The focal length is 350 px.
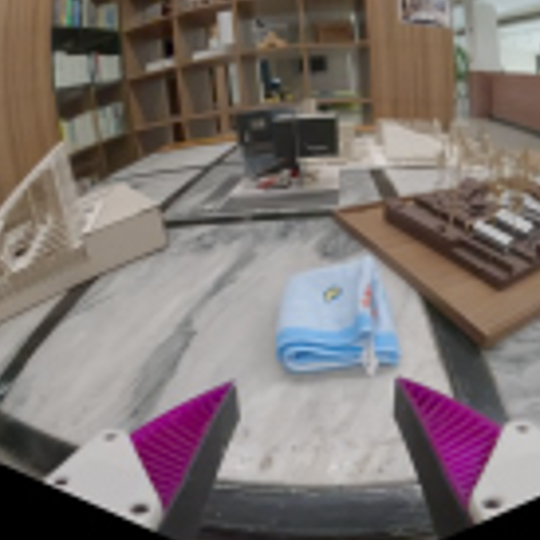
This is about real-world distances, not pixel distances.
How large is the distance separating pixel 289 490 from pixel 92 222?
577mm

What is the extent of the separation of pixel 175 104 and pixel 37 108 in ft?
6.83

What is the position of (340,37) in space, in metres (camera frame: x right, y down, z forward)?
(0.587, -2.091, 2.545)

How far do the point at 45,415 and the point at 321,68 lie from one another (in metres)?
6.42

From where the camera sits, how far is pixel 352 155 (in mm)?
1159

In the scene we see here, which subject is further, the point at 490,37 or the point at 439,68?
the point at 490,37

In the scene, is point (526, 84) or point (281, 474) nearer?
point (281, 474)

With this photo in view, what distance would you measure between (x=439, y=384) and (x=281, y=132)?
666mm

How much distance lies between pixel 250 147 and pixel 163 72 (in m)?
2.48

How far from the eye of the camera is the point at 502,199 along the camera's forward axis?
561mm

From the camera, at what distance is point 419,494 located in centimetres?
20.4

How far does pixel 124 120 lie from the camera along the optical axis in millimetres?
2655

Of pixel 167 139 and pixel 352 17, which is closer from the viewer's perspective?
pixel 352 17

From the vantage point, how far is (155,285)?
54.3 centimetres

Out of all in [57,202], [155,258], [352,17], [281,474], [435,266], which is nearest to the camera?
[281,474]

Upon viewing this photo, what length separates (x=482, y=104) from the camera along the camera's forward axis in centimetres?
509.2

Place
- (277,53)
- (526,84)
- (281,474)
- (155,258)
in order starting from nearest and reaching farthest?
(281,474), (155,258), (277,53), (526,84)

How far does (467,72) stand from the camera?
5130 mm

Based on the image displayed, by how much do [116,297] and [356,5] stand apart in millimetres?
3237

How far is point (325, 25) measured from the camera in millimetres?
2520

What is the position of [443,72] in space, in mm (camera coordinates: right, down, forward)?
(1360, -1586, 2182)

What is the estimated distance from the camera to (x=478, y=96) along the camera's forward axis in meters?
5.04

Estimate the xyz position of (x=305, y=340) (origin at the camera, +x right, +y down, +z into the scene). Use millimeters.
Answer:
(35, 71, 341)
